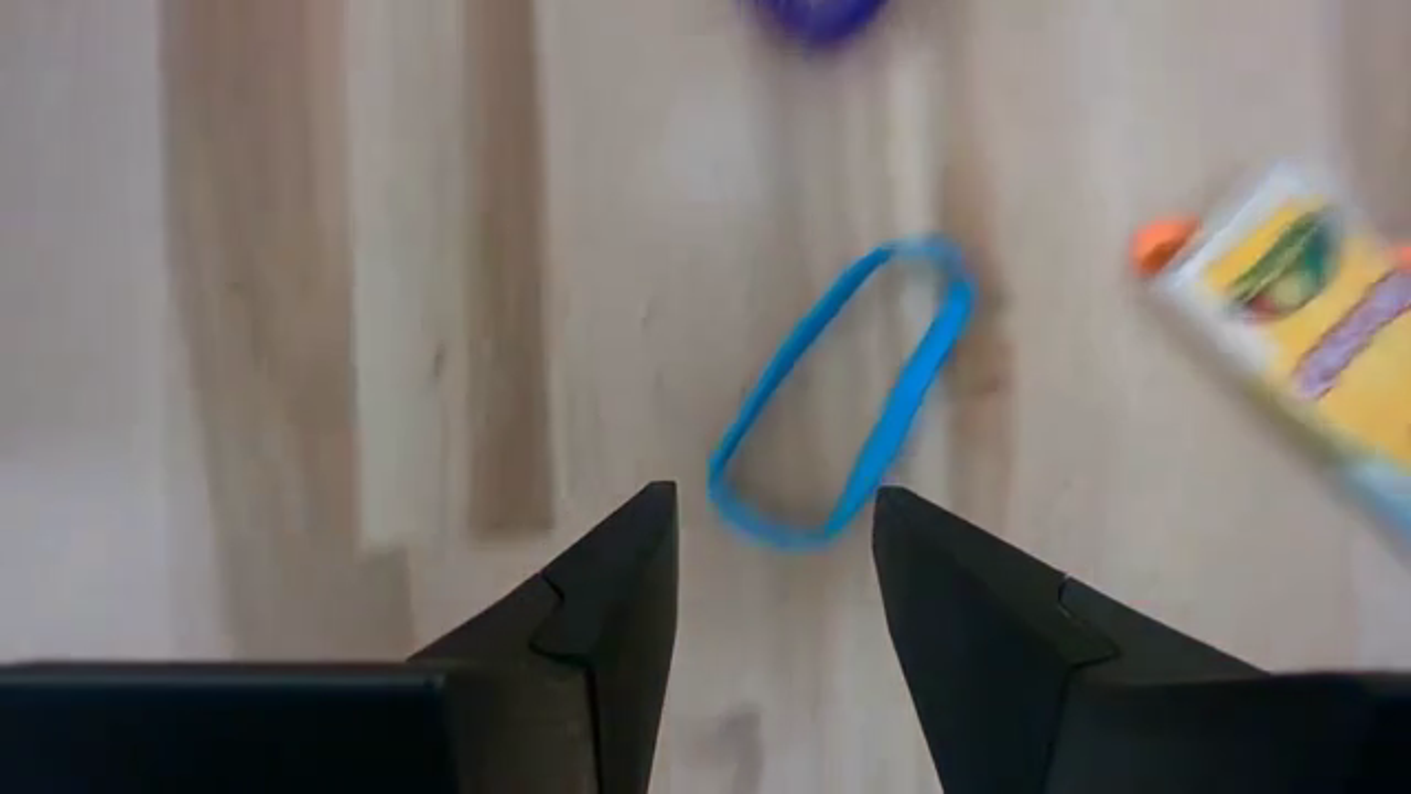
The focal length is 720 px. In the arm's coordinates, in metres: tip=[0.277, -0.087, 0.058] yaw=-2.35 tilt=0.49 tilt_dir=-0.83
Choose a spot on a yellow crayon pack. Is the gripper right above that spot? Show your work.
Yellow crayon pack: pixel (1286, 283)
Where the gripper would land: (751, 520)
Offset right in the picture ≈ 0.108 m
Offset up in the picture ≈ 0.047 m
Picture right, in the arm's axes = (cos(yaw), sin(yaw)) = (cos(-2.35), sin(-2.35)) = (-0.703, -0.711)
Picture up, in the arm's axes = (-sin(yaw), cos(yaw)) = (0.711, -0.703)
Move = offset right · picture right + offset up · picture up = 0.108 · (-0.703, -0.711) + 0.047 · (0.711, -0.703) = (-0.043, -0.110) m
Goal = tip + move = (0.277, -0.087) + (-0.043, -0.110) = (0.234, -0.197) m
Length of the move = √((-0.043)² + (-0.110)²) = 0.118 m
Lined up (within 0.02 m)? 0.118 ≥ 0.02, so no
